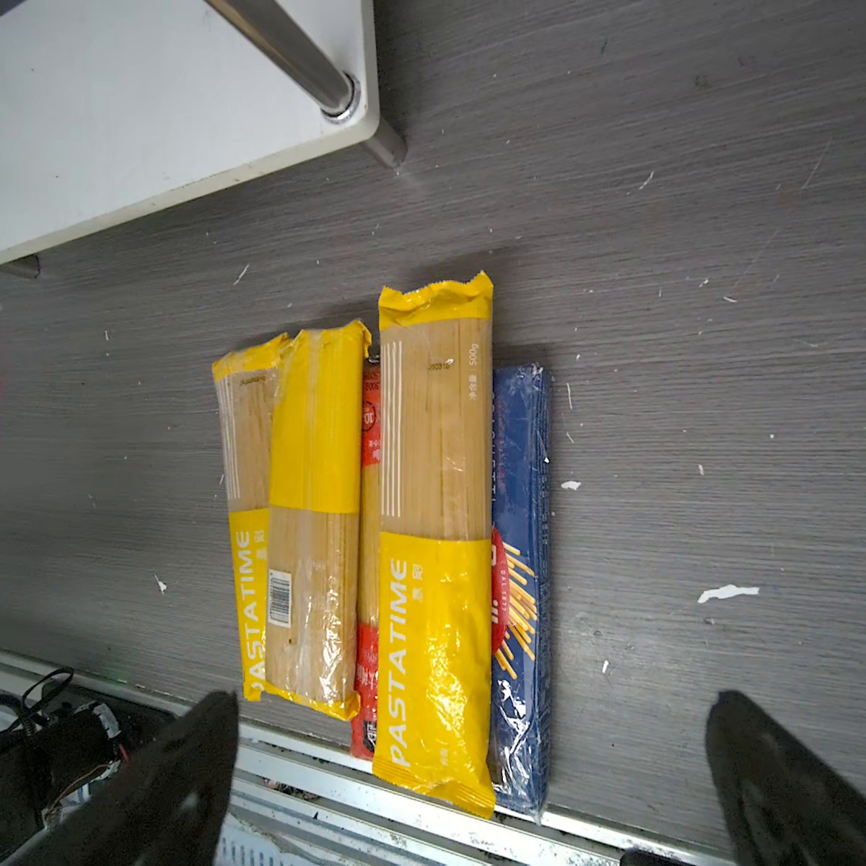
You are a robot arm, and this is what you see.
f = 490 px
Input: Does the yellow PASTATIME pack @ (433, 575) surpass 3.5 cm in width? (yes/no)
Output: yes
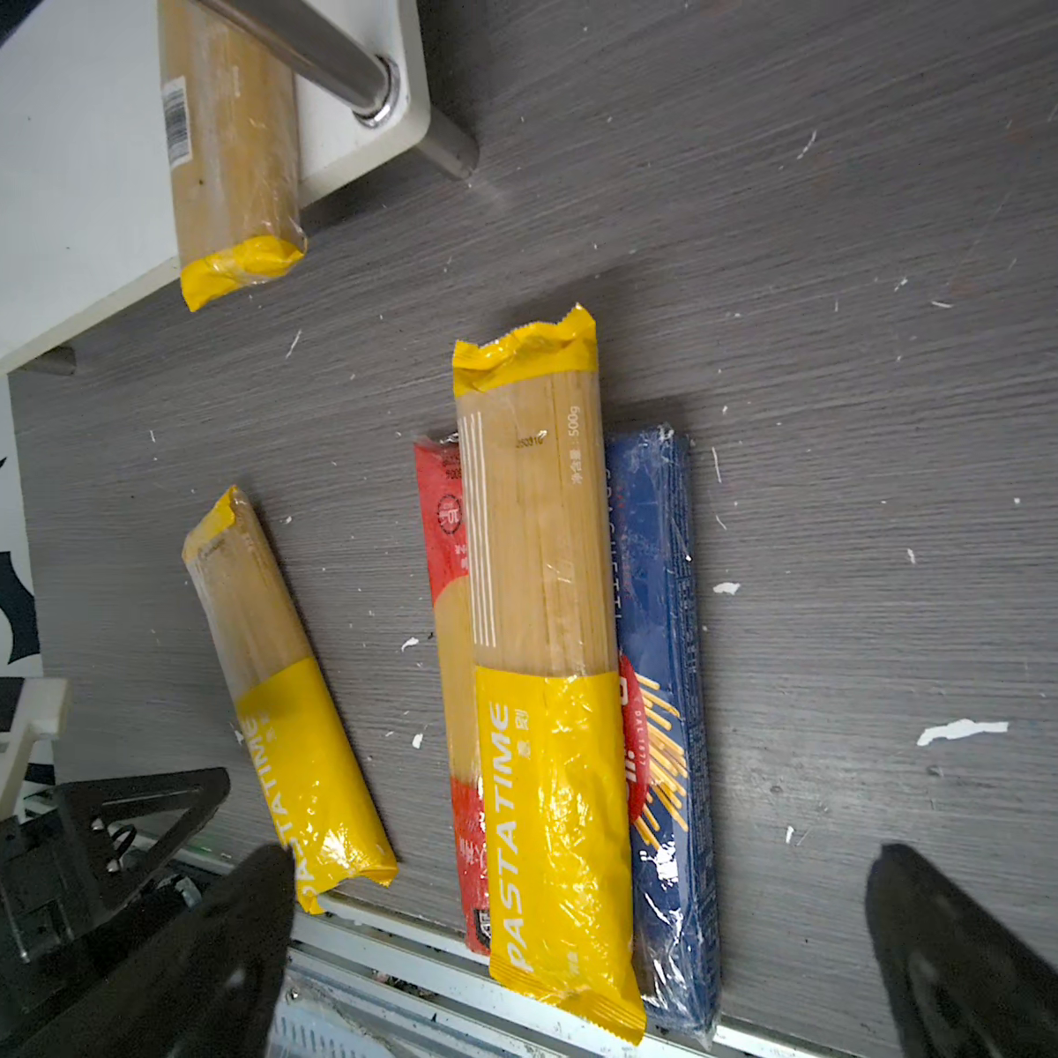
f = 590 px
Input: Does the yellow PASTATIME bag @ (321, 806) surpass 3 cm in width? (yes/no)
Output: yes
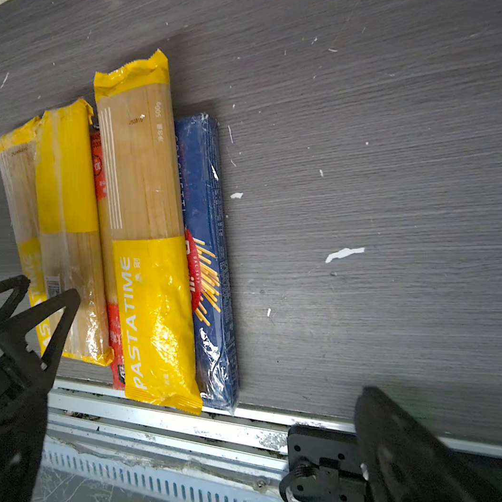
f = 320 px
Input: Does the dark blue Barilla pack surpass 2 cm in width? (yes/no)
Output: yes
